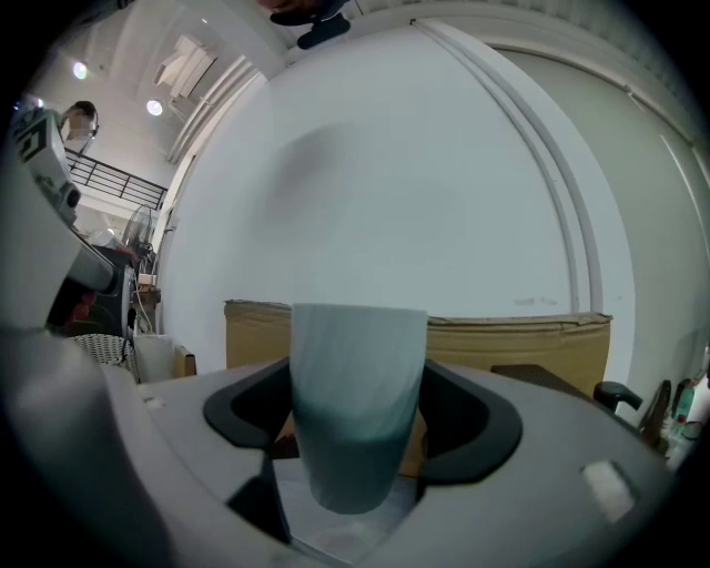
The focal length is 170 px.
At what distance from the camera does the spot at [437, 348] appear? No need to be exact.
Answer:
14 cm
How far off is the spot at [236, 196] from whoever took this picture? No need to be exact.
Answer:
45 cm
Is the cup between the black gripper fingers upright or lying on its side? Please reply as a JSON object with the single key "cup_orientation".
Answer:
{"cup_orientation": "upright"}
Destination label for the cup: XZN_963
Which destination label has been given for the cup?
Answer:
The destination label given for the cup is XZN_963.
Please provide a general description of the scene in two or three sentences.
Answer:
A wide-angle view shows a pale blue-green cup between two black gripper fingers, with brown cardboard and a large white wall behind it. To the left, there are a fan, a white basket and assorted equipment, with a black railing and ceiling lights above. Several bottle-like items are visible at the lower right edge.
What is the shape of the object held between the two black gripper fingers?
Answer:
A cylinder tapering towards the bottom
